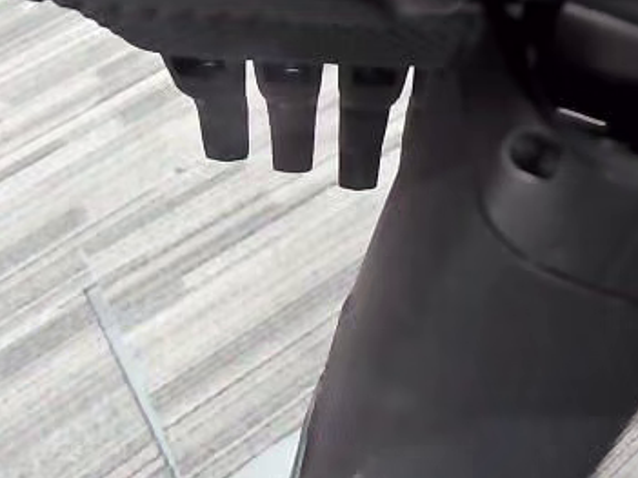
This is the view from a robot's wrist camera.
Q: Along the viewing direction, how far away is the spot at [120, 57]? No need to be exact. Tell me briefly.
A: The camera is 87 cm from the spot at [120, 57].
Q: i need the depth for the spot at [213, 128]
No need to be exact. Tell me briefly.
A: Roughly 13 cm.
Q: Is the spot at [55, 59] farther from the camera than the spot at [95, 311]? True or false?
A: true
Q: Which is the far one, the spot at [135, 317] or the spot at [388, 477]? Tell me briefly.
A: It would be the spot at [135, 317].
